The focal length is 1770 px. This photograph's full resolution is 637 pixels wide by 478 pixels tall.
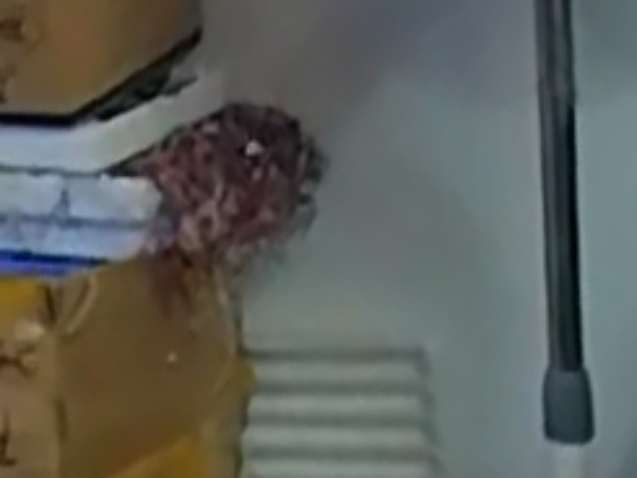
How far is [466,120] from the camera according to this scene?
1.521 metres

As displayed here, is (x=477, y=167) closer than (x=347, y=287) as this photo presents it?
Yes

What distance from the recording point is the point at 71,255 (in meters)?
1.514

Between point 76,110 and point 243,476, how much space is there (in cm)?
45.6

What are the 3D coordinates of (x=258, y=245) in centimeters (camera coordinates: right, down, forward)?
(-5.6, 0.6, 163.9)

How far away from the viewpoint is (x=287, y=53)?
1.681m

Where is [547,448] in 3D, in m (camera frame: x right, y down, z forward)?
(0.190, 0.174, 1.492)

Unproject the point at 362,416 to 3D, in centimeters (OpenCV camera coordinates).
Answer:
(4.4, 17.7, 176.6)

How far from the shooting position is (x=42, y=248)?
4.994 feet

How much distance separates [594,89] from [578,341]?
8.31 inches

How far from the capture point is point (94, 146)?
1.559 m

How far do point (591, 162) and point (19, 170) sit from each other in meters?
0.498

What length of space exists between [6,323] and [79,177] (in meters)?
0.165

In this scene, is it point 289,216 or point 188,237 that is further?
point 289,216

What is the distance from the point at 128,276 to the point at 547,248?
37.0 centimetres

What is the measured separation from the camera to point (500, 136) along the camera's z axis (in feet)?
4.907

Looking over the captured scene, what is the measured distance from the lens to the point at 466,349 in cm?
160.7

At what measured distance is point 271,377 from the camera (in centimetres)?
180.7

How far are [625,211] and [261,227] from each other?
14.18 inches

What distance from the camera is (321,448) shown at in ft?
5.891

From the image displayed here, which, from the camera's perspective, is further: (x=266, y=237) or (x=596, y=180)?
(x=266, y=237)
